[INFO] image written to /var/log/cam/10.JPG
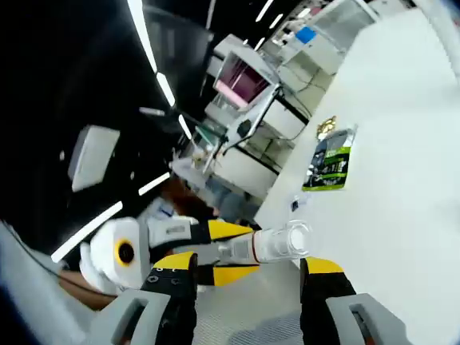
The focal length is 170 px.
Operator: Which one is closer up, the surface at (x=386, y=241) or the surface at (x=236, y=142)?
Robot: surface at (x=386, y=241)
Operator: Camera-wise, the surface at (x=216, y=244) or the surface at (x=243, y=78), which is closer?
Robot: surface at (x=216, y=244)
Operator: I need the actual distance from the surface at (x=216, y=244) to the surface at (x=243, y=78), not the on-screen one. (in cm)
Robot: 68.7
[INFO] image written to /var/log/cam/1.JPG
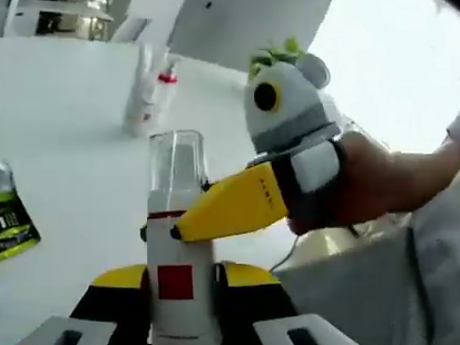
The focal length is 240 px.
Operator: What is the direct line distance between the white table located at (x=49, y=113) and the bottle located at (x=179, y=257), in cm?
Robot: 45.3
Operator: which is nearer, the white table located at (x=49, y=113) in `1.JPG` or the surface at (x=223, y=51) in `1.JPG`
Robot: white table located at (x=49, y=113) in `1.JPG`
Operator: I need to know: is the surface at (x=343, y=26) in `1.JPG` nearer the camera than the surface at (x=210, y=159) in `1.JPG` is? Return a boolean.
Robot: false
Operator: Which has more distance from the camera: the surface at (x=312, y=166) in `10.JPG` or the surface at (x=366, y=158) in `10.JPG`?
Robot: surface at (x=312, y=166) in `10.JPG`
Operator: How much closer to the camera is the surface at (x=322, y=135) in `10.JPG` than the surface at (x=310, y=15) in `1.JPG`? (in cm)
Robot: 189.4
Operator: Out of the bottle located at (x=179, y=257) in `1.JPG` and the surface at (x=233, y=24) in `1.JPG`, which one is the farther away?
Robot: surface at (x=233, y=24) in `1.JPG`
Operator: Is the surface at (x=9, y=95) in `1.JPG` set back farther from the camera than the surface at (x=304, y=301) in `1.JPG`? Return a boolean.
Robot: true
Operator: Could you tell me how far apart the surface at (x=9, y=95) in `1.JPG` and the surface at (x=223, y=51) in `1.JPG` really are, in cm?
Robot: 309.0
